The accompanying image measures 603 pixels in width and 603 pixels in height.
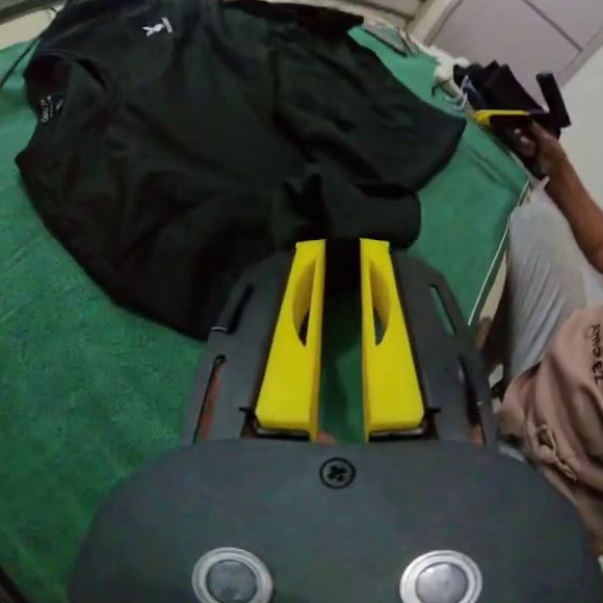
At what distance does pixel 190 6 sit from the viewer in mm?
305

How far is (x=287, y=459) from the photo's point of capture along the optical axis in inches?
2.23

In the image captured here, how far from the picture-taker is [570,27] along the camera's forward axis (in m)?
0.949

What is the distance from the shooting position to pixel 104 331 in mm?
190

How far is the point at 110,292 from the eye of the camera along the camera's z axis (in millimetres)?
195

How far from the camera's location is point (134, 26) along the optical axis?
26.6 cm

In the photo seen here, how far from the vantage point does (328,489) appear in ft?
0.168
